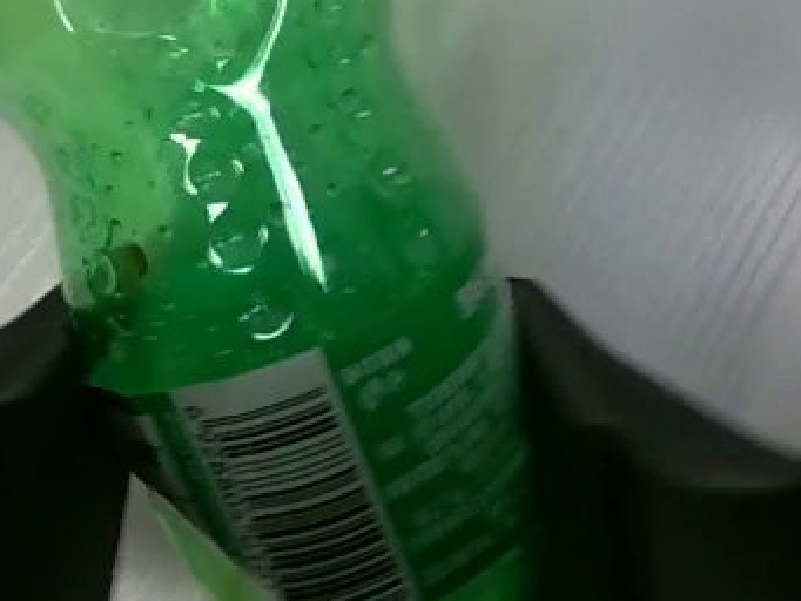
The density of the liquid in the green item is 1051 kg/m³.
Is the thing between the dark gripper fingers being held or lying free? Being held
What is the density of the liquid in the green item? 1051 kg/m³
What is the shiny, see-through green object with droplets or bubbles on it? It is a green plastic bottle.
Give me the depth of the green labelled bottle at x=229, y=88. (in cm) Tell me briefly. Roughly 10.6 centimeters.
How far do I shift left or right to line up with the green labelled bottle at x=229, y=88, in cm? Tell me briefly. It comes to 0.9 centimeters to the left.
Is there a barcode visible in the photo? Yes, there is a barcode with black bars on a pale background.
